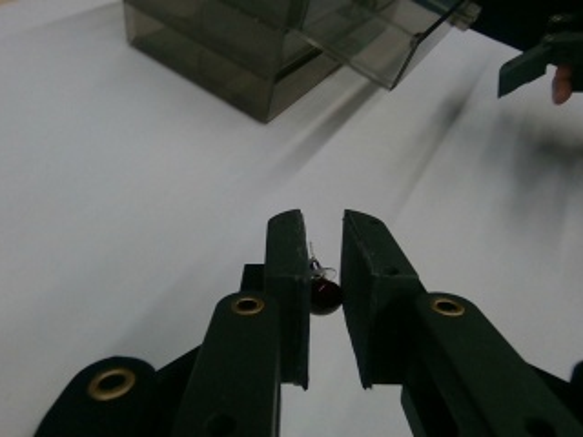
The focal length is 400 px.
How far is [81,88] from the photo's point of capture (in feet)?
0.864

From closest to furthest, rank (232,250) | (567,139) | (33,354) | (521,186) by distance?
1. (33,354)
2. (232,250)
3. (521,186)
4. (567,139)

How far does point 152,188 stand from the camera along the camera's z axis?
22.7 centimetres

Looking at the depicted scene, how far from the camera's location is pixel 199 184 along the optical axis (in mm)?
237

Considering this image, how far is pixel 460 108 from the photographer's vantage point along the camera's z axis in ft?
1.173

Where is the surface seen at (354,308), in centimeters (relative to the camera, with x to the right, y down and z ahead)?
(1.4, 2.0, 9.0)

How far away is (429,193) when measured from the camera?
0.279m

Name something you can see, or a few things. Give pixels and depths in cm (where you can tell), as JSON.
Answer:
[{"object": "thin wire", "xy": [316, 268]}, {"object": "box", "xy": [266, 55], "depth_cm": 24.3}]

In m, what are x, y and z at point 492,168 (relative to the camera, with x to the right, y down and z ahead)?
(0.159, -0.040, 0.313)

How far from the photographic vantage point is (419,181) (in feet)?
0.934

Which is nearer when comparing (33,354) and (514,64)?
(33,354)

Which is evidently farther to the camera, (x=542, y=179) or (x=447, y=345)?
(x=542, y=179)

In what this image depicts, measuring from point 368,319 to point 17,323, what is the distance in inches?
6.41

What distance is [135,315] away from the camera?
182 mm

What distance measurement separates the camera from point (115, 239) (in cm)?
20.3

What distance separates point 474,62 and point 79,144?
0.390m

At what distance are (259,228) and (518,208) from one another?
0.196 metres

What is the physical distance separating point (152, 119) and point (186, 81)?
0.165 ft
